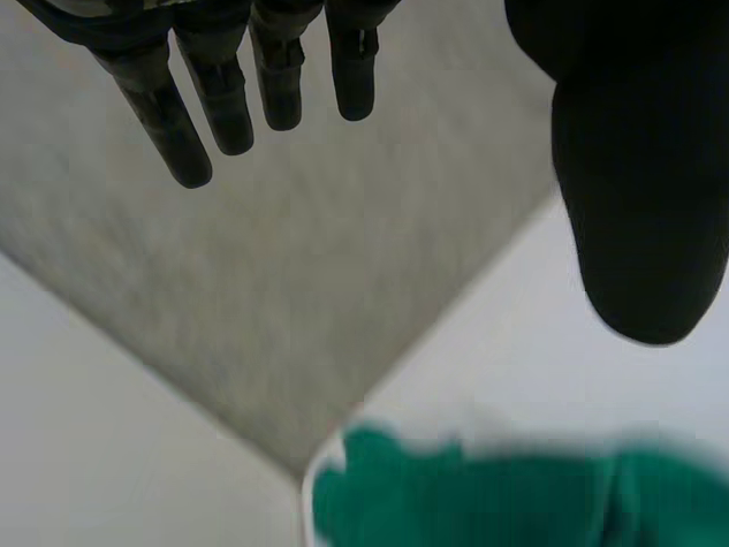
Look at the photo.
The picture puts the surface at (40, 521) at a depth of 318 millimeters.
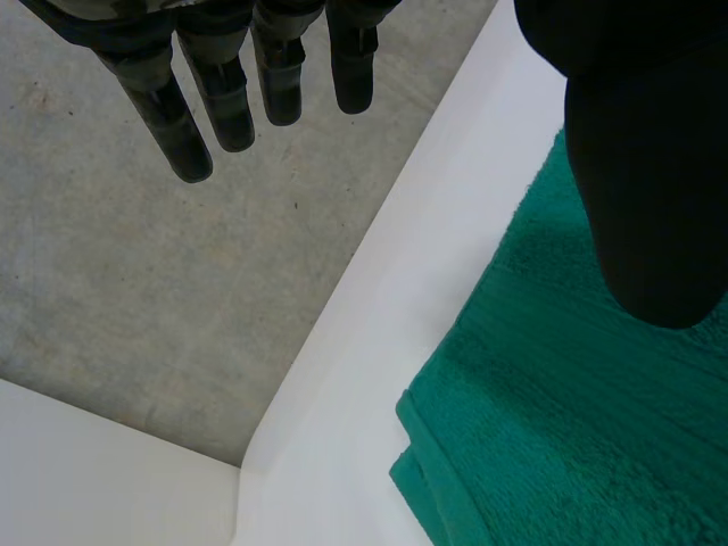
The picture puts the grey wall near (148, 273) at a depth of 559 millimeters.
